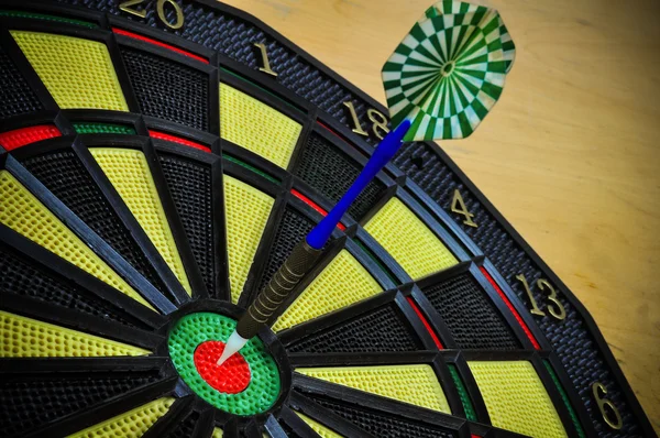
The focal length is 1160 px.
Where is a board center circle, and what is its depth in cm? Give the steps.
Pixel: (229, 378)
Endpoints: (172, 325), (274, 405)
Size in pixels = sqrt((274 - 172)**2 + (405 - 325)**2) = 130 px
Physical size ~ 4.4 cm
Depth = focal length * physical size / size in pixels = 1160 * 4.4 / 130 = 39.3 cm
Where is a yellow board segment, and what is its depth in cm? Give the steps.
Pixel: (388, 382)
Endpoints: (296, 369), (443, 392)
Size in pixels = sqrt((443 - 296)**2 + (392 - 369)**2) = 149 px
Physical size ~ 5.6 cm
Depth = focal length * physical size / size in pixels = 1160 * 5.6 / 149 = 43.6 cm
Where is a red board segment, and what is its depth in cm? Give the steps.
Pixel: (158, 44)
Endpoints: (112, 28), (208, 61)
Size in pixels = sqrt((208 - 112)**2 + (61 - 28)**2) = 102 px
Physical size ~ 4.1 cm
Depth = focal length * physical size / size in pixels = 1160 * 4.1 / 102 = 46.6 cm
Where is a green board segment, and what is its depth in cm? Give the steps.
Pixel: (102, 129)
Endpoints: (74, 127), (134, 130)
Size in pixels = sqrt((134 - 74)**2 + (130 - 127)**2) = 60 px
Physical size ~ 2.2 cm
Depth = focal length * physical size / size in pixels = 1160 * 2.2 / 60 = 42.5 cm
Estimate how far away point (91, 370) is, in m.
0.37
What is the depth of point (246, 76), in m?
0.49
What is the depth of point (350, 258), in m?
0.46
